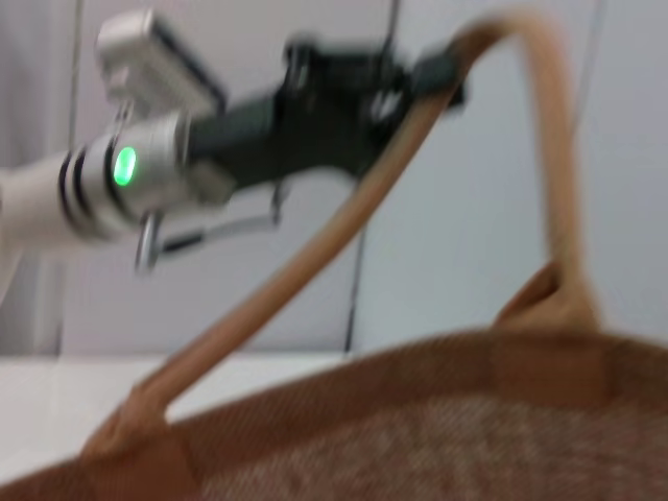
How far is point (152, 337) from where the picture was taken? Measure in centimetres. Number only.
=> 88.3
